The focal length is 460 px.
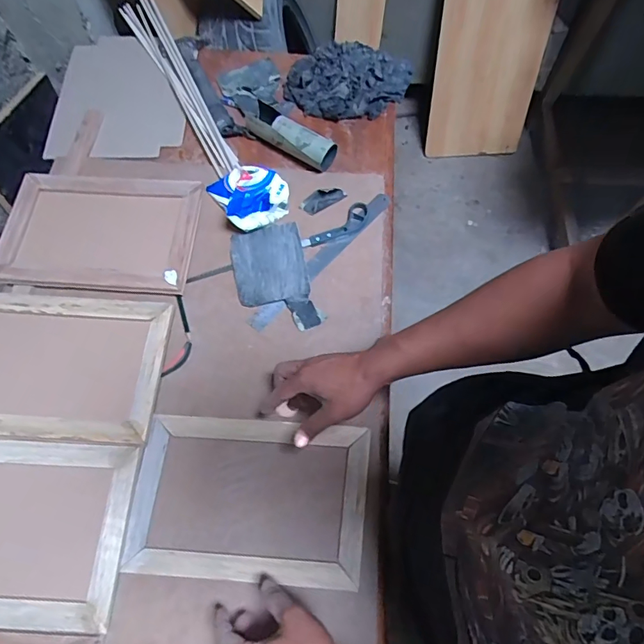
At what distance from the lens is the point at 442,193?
1.713 meters

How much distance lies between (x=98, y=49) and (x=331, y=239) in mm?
657

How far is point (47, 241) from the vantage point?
0.719m

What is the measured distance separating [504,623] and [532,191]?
5.722 ft

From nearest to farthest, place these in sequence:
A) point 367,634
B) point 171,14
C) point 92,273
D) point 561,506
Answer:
point 561,506
point 367,634
point 92,273
point 171,14

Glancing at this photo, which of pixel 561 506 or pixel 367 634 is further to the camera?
pixel 367 634

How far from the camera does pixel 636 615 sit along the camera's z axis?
209mm

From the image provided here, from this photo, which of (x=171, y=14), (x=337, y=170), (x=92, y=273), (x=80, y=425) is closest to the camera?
(x=80, y=425)

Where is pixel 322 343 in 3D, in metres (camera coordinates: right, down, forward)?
(0.001, 0.032, 0.686)

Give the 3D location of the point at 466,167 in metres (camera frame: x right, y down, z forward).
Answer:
(0.554, -0.593, 1.747)

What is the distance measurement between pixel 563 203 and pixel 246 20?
4.209 ft

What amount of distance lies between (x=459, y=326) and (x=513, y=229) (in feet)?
4.580

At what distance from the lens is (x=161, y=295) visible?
689 mm

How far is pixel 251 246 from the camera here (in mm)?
741

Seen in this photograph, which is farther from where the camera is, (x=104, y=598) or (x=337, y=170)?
(x=337, y=170)

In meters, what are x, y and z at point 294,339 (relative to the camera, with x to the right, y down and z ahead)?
(-0.042, 0.026, 0.684)

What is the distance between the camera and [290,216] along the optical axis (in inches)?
30.24

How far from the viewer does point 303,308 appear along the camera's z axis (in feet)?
2.286

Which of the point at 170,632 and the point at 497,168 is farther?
the point at 497,168

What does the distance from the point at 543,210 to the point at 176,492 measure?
166.4 cm

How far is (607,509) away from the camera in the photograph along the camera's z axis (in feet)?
0.820

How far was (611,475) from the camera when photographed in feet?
0.853

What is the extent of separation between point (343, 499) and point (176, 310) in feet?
1.201
